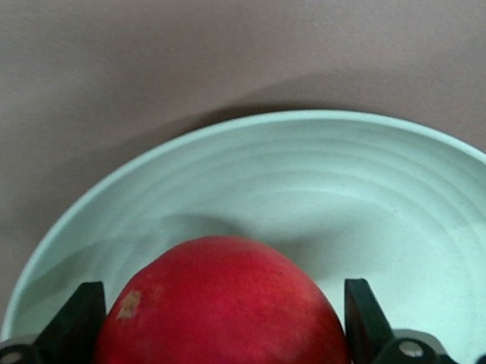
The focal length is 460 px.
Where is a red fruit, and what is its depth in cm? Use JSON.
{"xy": [219, 326], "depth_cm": 11.6}
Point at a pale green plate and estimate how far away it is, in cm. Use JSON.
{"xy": [379, 198], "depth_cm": 18.3}
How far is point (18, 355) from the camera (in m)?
0.11
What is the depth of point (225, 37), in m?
0.17
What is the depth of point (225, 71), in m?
0.17
